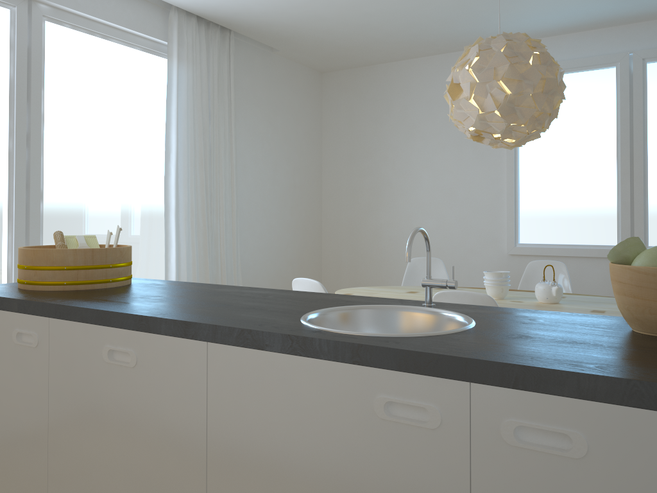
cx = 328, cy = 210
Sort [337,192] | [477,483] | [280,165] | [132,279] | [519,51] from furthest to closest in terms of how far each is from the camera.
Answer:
[337,192] → [280,165] → [519,51] → [132,279] → [477,483]

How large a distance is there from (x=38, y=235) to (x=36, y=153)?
18.9 inches

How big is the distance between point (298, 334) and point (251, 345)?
117 millimetres

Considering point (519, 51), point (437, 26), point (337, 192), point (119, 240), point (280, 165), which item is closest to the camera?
point (519, 51)

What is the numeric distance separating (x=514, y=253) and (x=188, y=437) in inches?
156

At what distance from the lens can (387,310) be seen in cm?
152

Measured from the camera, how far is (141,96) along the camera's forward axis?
4.01 m

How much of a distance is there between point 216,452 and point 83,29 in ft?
10.4

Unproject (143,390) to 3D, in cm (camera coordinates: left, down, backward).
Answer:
(45, 44, -138)

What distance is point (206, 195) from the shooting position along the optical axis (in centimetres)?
428

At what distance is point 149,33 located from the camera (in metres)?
3.95

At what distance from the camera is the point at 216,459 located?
125cm

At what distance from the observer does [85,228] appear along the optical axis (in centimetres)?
362

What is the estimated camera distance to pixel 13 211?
320 centimetres

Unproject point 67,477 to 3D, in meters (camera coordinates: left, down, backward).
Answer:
(0.70, 0.72, -1.53)

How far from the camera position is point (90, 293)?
1.79 m

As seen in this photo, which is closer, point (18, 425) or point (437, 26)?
point (18, 425)

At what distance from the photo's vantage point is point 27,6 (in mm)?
3321

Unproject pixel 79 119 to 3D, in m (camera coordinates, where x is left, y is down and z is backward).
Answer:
(1.57, -0.58, -3.59)

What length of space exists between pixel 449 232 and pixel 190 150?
2.40 m

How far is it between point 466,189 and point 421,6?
1711 millimetres

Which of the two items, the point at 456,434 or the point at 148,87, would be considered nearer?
the point at 456,434

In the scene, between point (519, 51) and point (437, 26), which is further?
point (437, 26)
